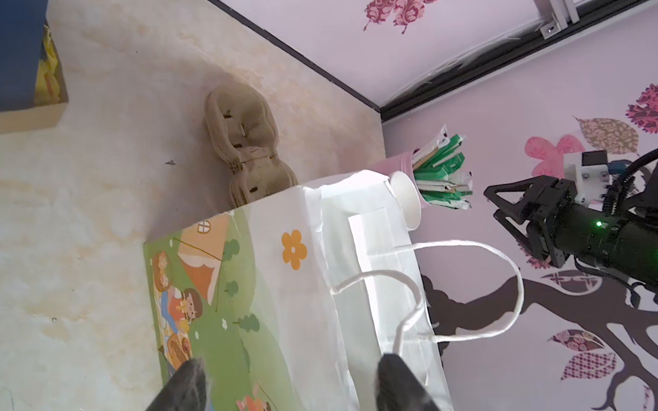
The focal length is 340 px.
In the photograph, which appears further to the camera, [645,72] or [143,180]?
[645,72]

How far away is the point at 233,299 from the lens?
0.931 feet

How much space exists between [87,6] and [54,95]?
161mm

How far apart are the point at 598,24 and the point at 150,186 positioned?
2.840ft

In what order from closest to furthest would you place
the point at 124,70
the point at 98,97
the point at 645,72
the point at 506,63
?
the point at 98,97
the point at 124,70
the point at 645,72
the point at 506,63

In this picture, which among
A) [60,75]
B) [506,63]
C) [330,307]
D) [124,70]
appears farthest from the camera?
[506,63]

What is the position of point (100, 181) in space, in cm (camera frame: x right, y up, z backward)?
(-26.1, 2.6, -36.1)

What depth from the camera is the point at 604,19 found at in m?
0.712

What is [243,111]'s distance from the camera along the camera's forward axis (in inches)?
19.78

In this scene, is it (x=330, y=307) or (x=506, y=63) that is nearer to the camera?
(x=330, y=307)

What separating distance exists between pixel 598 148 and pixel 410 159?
35.8cm

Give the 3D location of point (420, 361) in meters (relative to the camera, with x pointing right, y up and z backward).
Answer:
(0.078, -0.127, -0.324)

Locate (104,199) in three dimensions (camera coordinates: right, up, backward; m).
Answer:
(-0.255, 0.006, -0.362)

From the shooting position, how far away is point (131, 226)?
379mm

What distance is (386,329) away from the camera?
1.110 ft

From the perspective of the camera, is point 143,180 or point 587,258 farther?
point 587,258

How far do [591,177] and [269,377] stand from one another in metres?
0.467

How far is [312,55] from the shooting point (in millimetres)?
774

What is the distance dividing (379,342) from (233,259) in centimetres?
15.9

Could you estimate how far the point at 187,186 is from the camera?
0.445 m

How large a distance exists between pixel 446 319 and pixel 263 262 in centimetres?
67.5

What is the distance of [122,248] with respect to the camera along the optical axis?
1.205ft

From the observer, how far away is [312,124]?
0.694 m
